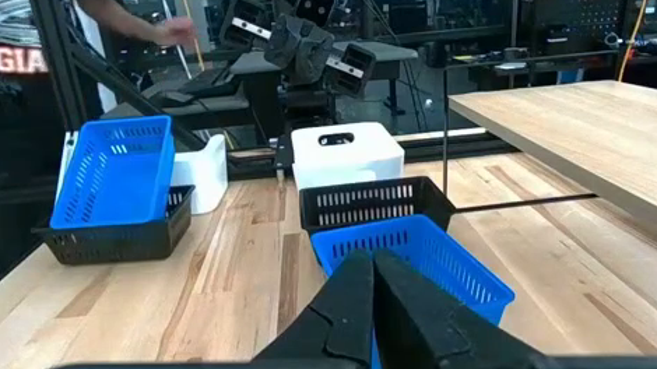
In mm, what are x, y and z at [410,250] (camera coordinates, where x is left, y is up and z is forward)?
(-80, -65, 443)

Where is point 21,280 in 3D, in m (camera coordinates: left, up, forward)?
(0.345, -0.108, 0.505)

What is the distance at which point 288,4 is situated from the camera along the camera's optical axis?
0.61 metres

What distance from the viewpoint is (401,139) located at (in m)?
0.89

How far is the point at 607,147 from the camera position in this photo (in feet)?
1.01

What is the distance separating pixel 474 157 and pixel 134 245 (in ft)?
1.84

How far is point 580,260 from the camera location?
17.80 inches

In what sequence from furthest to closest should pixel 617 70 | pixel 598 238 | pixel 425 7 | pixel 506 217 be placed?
pixel 425 7
pixel 617 70
pixel 506 217
pixel 598 238

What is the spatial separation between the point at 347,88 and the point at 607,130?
32.9 cm

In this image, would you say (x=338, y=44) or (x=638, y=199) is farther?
(x=338, y=44)

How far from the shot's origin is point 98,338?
0.40 meters

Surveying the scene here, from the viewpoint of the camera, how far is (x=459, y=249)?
369mm

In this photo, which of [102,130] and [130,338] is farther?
[102,130]

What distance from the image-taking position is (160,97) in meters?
1.15

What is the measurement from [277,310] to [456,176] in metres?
0.40

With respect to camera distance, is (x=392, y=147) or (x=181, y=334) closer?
(x=181, y=334)

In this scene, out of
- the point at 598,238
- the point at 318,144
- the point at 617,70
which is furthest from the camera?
the point at 617,70

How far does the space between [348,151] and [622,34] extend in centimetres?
246.0

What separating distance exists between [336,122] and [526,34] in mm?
2196

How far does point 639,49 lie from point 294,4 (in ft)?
9.26

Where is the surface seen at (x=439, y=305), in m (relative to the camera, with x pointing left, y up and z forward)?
(-0.018, -0.020, 0.074)

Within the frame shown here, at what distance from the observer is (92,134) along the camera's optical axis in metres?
0.61

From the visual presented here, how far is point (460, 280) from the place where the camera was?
36.7cm
